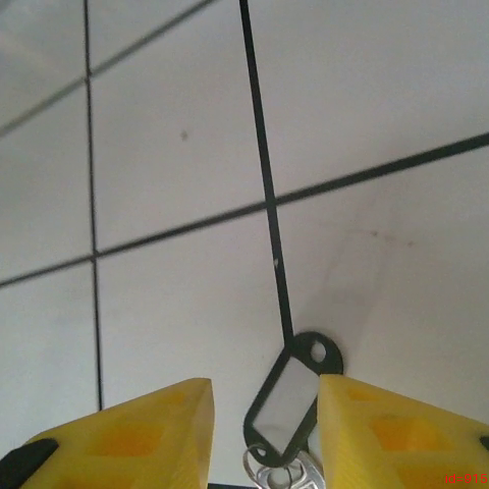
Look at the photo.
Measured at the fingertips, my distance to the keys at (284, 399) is 1.7 inches.
